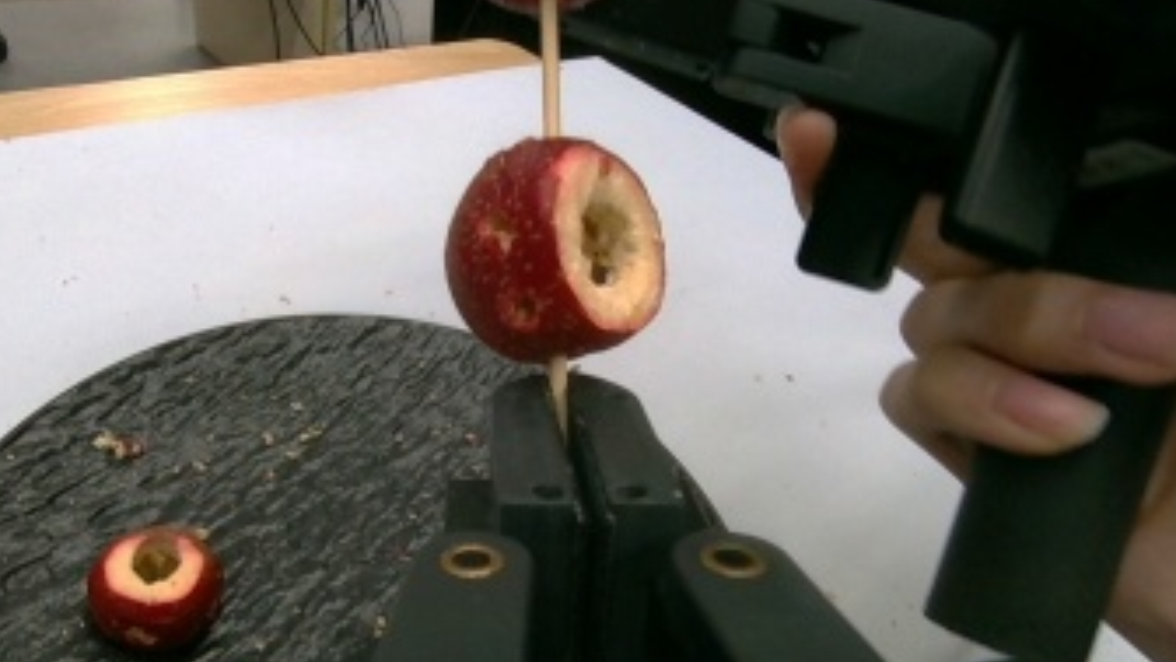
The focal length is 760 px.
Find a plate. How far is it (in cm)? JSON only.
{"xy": [1, 502], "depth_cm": 18.9}
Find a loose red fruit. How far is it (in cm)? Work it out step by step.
Position in the image: (155, 590)
Edge pixels: (155, 527), (155, 649)
Size in pixels = 649 − 527 = 122 px
Physical size ≈ 2.8 cm
Depth = focal length × physical size / size in pixels = 760 × 2.8 / 122 = 17.4 cm
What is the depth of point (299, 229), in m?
0.334
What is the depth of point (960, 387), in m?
0.126
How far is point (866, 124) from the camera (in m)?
0.135
